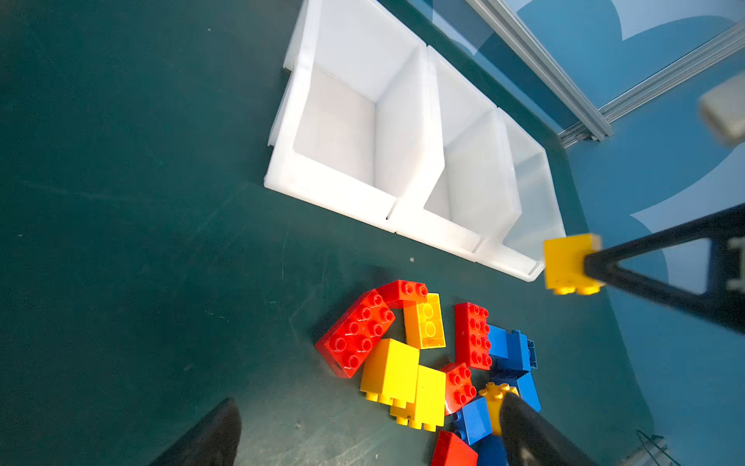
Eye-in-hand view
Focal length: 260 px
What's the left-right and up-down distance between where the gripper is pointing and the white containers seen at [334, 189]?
2.4 cm left / 3.4 cm up
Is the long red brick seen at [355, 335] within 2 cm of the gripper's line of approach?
No
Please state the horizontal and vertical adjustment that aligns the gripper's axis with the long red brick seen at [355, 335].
0.8 cm left / 5.6 cm down
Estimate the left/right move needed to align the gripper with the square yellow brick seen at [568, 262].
15.6 cm right
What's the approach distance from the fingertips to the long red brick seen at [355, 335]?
Approx. 8.8 cm
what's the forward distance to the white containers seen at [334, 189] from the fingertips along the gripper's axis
Approx. 13.8 cm
